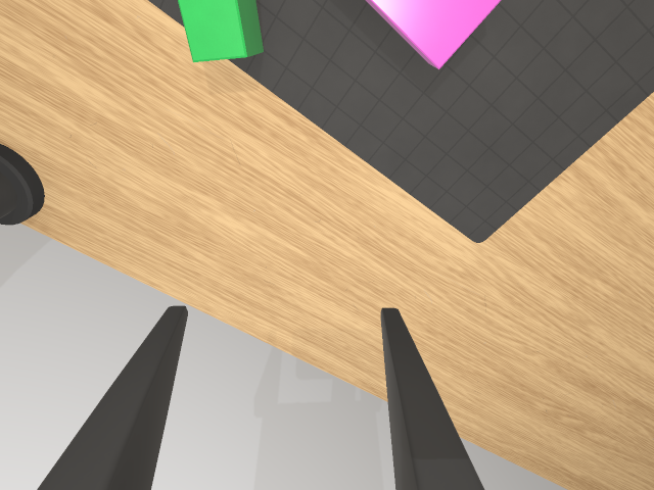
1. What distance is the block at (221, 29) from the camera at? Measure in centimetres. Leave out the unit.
26.4
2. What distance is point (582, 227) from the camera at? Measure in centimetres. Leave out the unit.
38.6
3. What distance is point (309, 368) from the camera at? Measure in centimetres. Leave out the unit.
64.2
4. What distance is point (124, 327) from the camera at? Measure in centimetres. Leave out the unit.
51.0
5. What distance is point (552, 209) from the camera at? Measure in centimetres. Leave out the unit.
37.9
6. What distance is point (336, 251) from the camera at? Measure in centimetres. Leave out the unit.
42.3
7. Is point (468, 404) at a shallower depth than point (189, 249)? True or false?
False.
